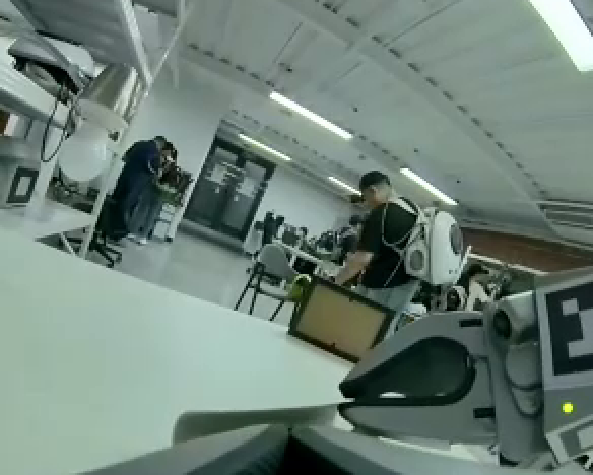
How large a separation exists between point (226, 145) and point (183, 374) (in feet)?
14.452

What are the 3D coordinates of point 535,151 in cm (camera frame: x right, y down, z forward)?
(262.5, -99.9, 290.6)

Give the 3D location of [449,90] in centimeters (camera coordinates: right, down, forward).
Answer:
(151.4, -147.7, 276.9)

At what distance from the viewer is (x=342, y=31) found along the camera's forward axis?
7.935 feet

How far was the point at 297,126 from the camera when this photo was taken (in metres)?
4.290

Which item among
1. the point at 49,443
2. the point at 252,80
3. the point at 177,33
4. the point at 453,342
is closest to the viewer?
the point at 49,443

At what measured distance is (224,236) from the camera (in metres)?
4.393

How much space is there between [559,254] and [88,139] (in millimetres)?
5218

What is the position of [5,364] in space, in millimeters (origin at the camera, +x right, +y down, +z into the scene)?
(-201, 83, 149)

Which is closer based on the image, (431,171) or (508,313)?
(508,313)

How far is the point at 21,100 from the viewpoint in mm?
521

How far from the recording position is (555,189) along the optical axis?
331.9cm

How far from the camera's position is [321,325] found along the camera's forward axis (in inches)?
19.69

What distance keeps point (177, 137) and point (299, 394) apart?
4633 millimetres

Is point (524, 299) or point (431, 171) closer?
point (524, 299)

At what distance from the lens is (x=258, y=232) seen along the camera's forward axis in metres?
4.415

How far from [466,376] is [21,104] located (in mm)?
966

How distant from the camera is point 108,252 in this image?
280.3cm

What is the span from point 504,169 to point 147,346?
4.103m

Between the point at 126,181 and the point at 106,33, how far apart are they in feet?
7.183

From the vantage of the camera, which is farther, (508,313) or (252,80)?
(252,80)

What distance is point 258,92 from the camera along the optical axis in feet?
13.497

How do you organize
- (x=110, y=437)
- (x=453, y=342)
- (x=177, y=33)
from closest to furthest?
(x=110, y=437) → (x=453, y=342) → (x=177, y=33)
